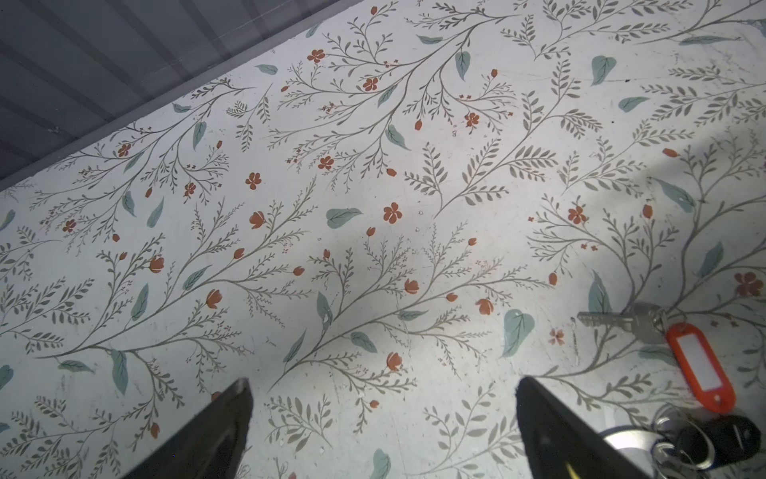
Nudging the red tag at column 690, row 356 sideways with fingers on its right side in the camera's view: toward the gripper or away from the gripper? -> Toward the gripper
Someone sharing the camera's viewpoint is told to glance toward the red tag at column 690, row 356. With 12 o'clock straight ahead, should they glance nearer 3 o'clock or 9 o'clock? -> 3 o'clock
